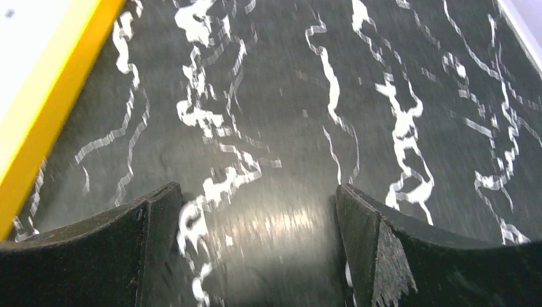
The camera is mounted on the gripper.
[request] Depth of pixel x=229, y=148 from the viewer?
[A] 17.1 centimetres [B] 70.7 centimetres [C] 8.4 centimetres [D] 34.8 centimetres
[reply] [A] 17.1 centimetres
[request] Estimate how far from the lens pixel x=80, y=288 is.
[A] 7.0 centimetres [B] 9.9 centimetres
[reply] [A] 7.0 centimetres
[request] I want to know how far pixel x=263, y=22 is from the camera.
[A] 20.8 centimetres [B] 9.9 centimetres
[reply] [A] 20.8 centimetres
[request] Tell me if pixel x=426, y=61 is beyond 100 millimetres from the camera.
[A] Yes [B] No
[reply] [A] Yes
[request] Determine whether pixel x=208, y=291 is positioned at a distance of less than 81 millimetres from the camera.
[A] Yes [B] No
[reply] [B] No
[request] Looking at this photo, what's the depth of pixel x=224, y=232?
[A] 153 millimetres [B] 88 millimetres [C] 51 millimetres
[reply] [A] 153 millimetres
